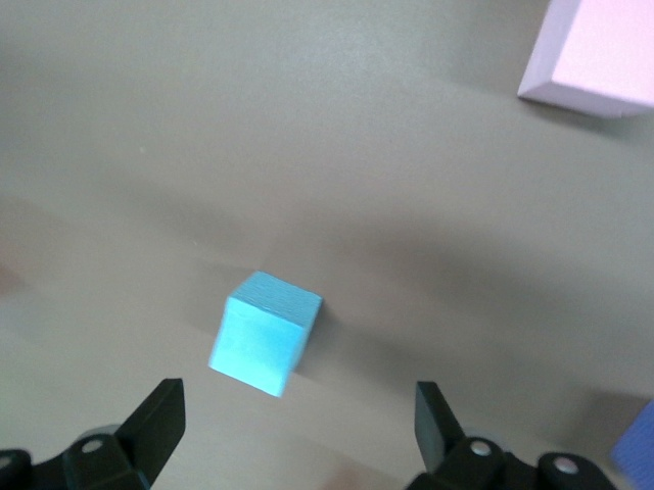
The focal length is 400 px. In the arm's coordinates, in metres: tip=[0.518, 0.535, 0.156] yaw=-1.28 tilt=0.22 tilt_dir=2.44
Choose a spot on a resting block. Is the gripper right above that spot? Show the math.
Resting block: pixel (269, 316)
Spot straight below the gripper: (351, 272)
Error right in the picture ≈ -0.052 m
Error up in the picture ≈ -0.018 m
Picture right, in the arm's axes = (cos(yaw), sin(yaw)) = (cos(-1.28), sin(-1.28)) = (0.287, -0.958)
Picture up, in the arm's axes = (-sin(yaw), cos(yaw)) = (0.958, 0.287)
Move = error right × picture right + error up × picture up = -0.052 × (0.287, -0.958) + (-0.018) × (0.958, 0.287) = (-0.032, 0.045) m
Target = tip + move = (0.518, 0.535) + (-0.032, 0.045) = (0.486, 0.580) m
Length of the move = √((-0.032)² + 0.045²) = 0.055 m
Lined up (within 0.02 m)? 0.055 ≥ 0.02, so no
